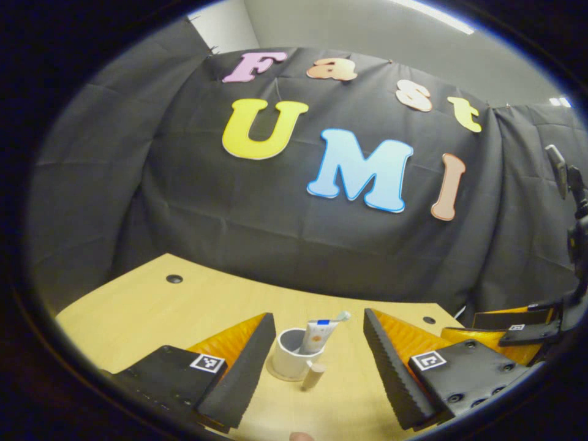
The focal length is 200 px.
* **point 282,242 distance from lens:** 832 mm
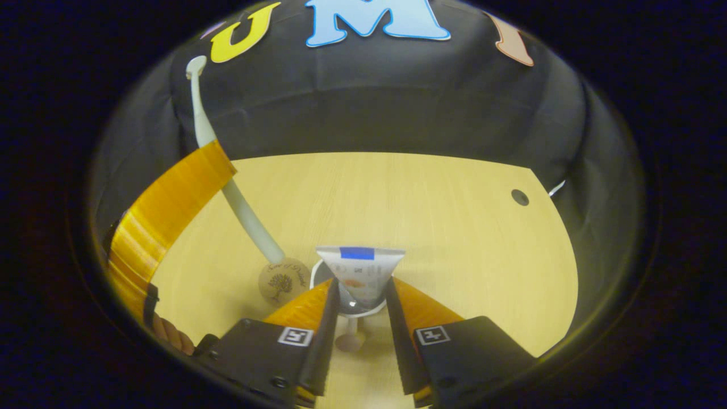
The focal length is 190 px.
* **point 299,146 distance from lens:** 534 mm
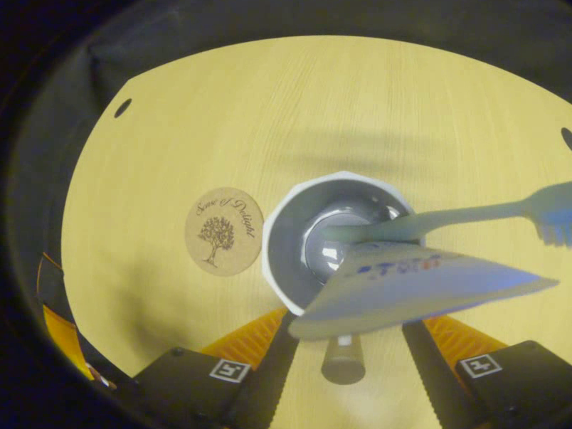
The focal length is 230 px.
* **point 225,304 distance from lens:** 208 mm
